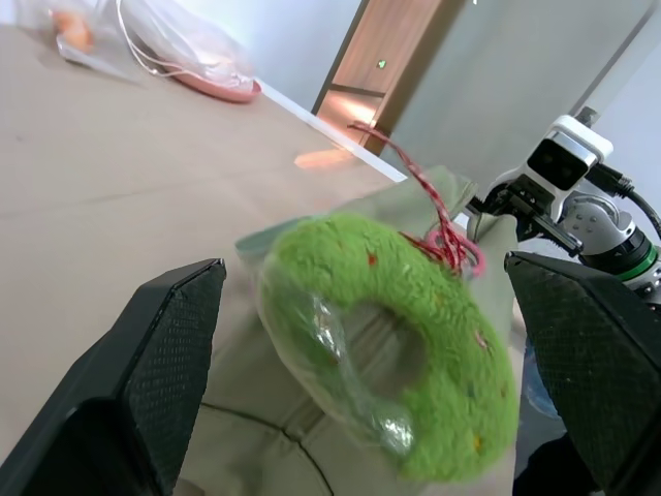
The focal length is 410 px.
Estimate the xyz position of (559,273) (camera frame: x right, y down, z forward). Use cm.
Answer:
(4.6, 0.5, 8.2)

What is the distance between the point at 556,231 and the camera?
0.306 meters

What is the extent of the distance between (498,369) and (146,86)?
0.581 m

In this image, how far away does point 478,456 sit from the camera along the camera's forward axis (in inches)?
4.54

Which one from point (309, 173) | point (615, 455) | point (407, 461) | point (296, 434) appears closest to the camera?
point (615, 455)

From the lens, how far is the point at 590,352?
0.069 meters

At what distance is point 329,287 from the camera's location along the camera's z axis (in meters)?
0.124

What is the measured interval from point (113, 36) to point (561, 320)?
0.662 m

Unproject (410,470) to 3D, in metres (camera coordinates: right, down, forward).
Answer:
(0.022, 0.062, 0.113)

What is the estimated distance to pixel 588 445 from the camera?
71 millimetres

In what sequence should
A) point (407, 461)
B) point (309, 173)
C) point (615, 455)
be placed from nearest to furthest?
point (615, 455), point (407, 461), point (309, 173)

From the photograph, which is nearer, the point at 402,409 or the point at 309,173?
the point at 402,409

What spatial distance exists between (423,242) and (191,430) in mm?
102

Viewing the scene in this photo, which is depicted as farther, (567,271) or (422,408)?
(422,408)

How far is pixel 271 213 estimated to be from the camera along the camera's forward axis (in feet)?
1.379

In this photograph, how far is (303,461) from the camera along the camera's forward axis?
0.618 ft

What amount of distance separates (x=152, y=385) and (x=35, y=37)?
0.645m

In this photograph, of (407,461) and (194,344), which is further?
(407,461)

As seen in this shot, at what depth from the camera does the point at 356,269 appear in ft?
0.419

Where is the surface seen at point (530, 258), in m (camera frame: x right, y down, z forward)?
(0.048, 0.002, 0.098)

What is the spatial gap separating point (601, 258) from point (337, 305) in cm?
35.4

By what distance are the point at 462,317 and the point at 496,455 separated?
0.041 metres

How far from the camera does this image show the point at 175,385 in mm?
71
